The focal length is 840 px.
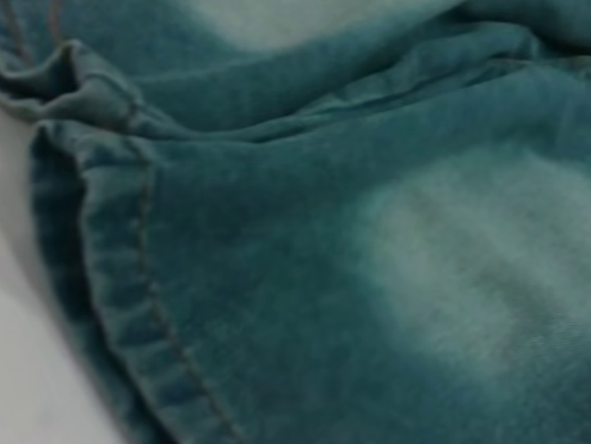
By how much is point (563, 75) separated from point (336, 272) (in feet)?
0.636

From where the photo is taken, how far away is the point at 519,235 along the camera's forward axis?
0.325 metres

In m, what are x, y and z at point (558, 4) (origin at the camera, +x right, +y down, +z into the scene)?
(0.128, -0.105, 0.410)

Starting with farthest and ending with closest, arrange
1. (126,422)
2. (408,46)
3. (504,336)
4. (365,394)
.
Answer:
(408,46) > (504,336) > (365,394) > (126,422)

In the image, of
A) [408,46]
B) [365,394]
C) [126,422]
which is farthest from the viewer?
[408,46]

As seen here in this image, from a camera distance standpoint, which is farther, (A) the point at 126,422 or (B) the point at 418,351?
(B) the point at 418,351

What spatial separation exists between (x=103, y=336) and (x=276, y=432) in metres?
0.050

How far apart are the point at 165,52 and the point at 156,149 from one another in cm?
7.9

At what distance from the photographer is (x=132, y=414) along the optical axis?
205 mm

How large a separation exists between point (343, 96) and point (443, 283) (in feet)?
0.253

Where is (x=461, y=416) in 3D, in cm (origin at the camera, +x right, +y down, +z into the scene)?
(5.0, 5.9, 25.2)

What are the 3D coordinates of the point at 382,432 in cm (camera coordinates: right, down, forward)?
(2.4, 5.9, 23.5)

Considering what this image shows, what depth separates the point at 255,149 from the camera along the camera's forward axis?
248 millimetres

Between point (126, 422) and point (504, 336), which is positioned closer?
point (126, 422)

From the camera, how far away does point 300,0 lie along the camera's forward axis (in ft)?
1.157

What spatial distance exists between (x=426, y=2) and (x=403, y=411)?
0.598ft

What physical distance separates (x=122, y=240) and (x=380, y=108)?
0.419ft

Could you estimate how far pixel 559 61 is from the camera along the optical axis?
42.9cm

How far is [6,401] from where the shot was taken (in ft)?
0.634

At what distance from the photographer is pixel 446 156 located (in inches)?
12.91

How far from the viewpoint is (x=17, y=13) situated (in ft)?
0.871

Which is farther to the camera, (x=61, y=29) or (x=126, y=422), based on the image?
(x=61, y=29)

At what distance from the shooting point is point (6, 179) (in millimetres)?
229
